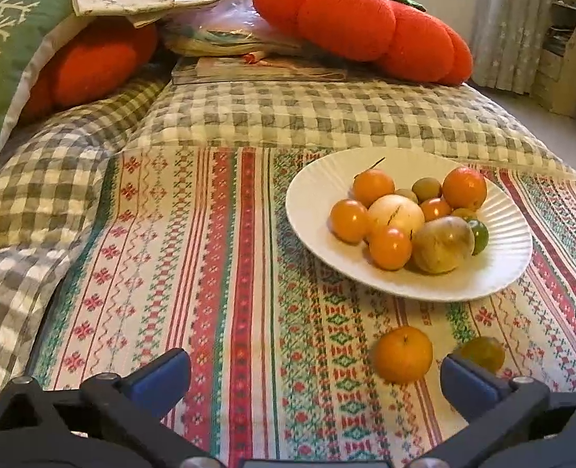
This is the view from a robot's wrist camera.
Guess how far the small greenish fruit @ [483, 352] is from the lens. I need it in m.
0.224
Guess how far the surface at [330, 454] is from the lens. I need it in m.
0.197
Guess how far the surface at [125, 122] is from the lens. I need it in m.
0.488
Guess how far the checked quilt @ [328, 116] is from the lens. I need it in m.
0.424
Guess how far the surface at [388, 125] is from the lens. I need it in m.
0.428
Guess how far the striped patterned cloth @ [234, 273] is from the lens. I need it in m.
0.315
